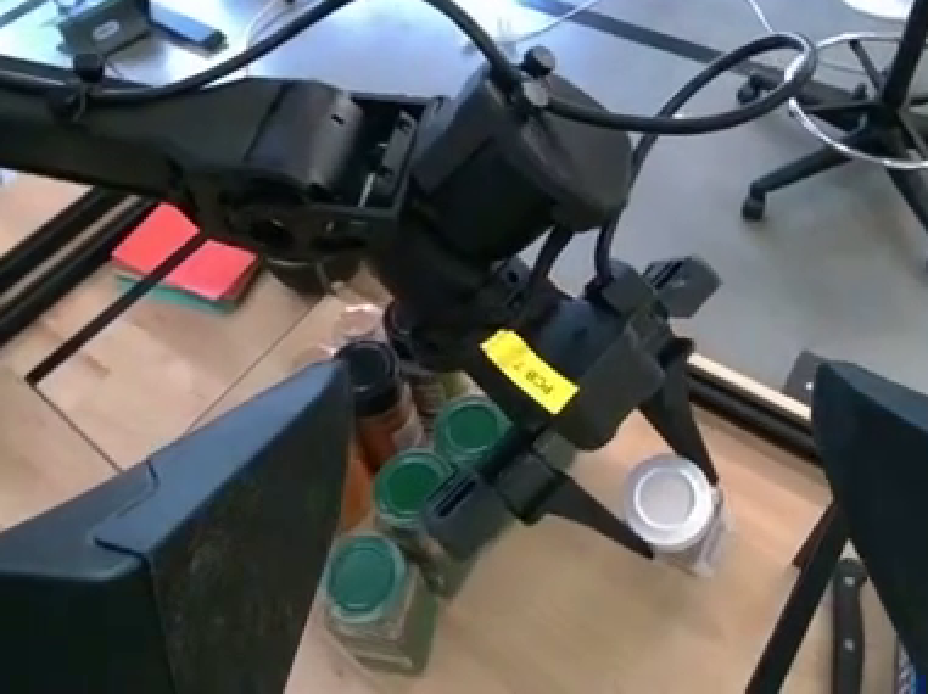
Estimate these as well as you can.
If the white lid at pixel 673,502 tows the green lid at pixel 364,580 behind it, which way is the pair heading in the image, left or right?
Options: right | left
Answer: right
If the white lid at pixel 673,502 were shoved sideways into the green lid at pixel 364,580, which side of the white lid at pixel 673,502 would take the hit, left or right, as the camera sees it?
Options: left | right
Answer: left
